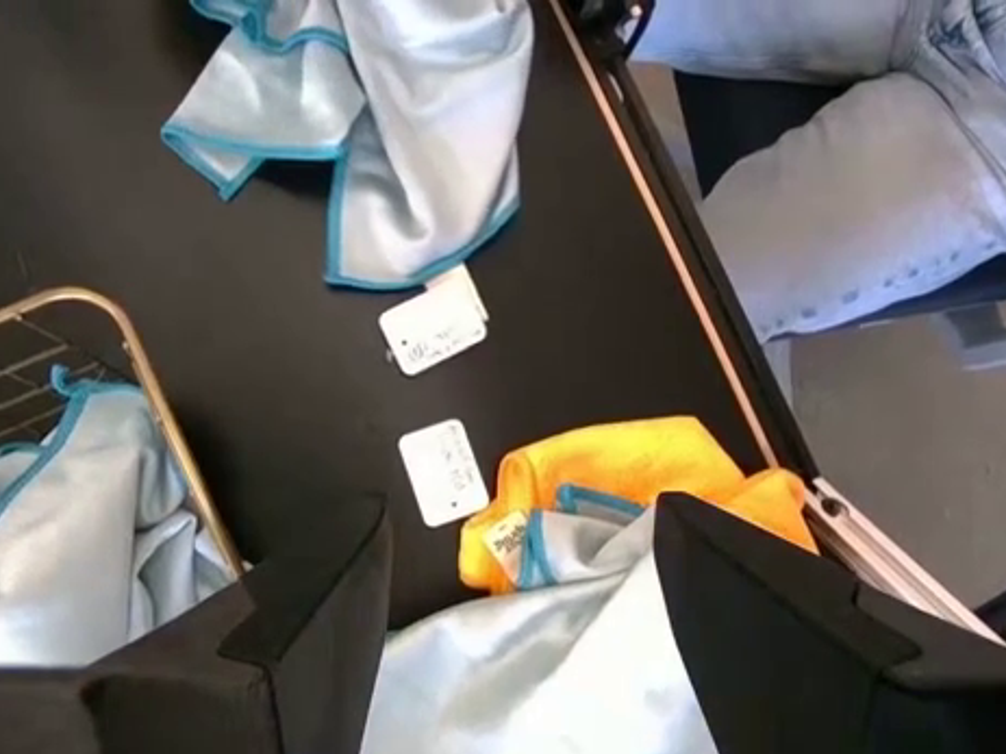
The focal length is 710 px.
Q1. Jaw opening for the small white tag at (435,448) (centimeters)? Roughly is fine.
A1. About 4 cm across.

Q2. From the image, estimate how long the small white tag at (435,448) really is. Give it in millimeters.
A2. Best guess, 50 mm.

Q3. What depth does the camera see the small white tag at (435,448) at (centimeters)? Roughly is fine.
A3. Estimated at 37 cm.

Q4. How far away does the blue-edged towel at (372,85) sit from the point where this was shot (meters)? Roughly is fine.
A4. About 0.36 m.

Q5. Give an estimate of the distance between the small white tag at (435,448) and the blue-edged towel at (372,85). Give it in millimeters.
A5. 191 mm

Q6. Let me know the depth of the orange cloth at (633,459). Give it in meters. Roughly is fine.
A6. Depth: 0.37 m.

